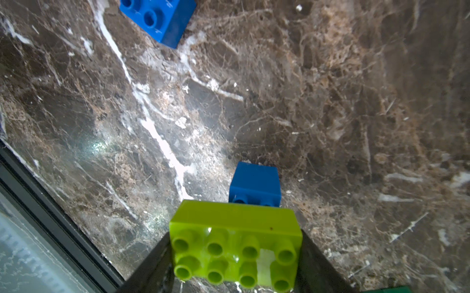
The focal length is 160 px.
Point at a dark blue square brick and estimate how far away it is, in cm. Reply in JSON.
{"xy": [255, 185], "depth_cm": 10.5}
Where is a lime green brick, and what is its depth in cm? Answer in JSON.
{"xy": [235, 242], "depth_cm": 7.4}
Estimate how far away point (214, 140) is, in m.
0.136
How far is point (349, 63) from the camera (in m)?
0.106
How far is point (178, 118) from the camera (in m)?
0.136
